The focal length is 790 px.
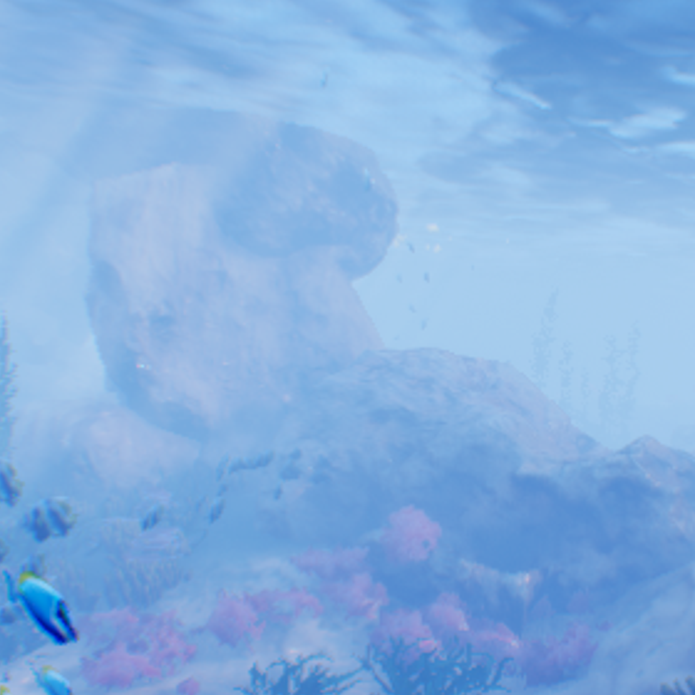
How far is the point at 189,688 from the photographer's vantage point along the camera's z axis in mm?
13555

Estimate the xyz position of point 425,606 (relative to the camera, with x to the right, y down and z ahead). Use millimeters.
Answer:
(1686, 5274, 15955)

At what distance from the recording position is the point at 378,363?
24.5m

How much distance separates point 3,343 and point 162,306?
437 centimetres

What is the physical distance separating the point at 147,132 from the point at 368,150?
7408 mm

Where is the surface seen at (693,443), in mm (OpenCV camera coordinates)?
(15961, 4404, 33905)

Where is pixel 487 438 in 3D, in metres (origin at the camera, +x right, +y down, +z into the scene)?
(3.58, 2.26, 19.31)

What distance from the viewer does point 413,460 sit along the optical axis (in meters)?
20.0

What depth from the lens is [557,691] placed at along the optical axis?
1304 cm

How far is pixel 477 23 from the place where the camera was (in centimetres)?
1659

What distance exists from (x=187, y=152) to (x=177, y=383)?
8270 mm

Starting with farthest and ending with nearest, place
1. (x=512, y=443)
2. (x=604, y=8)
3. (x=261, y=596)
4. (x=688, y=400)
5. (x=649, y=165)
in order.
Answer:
(x=688, y=400), (x=649, y=165), (x=512, y=443), (x=261, y=596), (x=604, y=8)

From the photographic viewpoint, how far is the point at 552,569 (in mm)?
16299

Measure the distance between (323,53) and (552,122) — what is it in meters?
7.27

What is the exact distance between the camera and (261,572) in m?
18.1

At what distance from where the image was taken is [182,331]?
25378 millimetres

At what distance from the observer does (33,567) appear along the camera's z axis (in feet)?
38.8

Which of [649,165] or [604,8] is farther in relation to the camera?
[649,165]

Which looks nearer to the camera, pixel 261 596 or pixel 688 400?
pixel 261 596

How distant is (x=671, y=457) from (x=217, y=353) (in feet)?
46.5

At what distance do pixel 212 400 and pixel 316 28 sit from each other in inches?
445

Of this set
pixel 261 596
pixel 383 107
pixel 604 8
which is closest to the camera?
pixel 604 8
